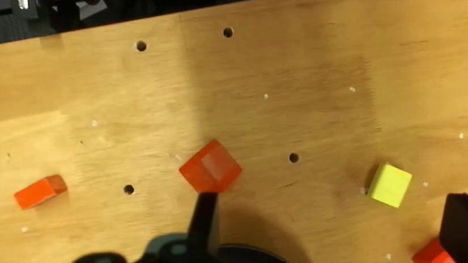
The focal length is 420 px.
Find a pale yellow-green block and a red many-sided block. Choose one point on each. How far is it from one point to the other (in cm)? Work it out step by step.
Pale yellow-green block: at (390, 183), depth: about 38.1 cm
Red many-sided block: at (50, 186), depth: about 35.8 cm
Offset in the image plane: about 30.0 cm
Depth offset = 38.1 - 35.8 = 2.3 cm
Distance = sqrt(offset in the image plane^2 + depth offset^2) = sqrt(30.0^2 + 2.3^2) = 30.1 cm
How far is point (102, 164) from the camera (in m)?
0.387
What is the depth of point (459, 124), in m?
0.408
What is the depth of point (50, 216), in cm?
38.8
